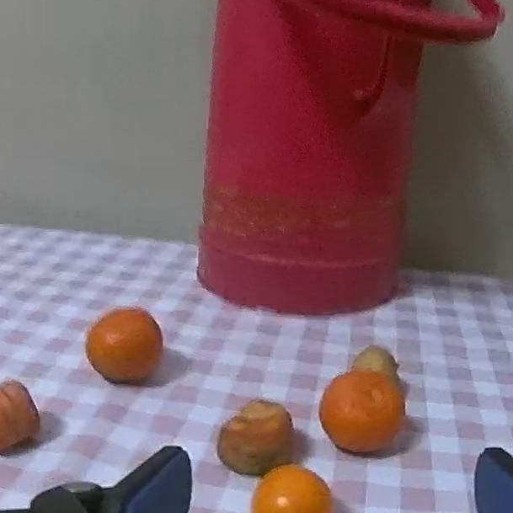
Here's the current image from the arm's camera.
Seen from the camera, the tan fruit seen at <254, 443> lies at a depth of 10 inches.
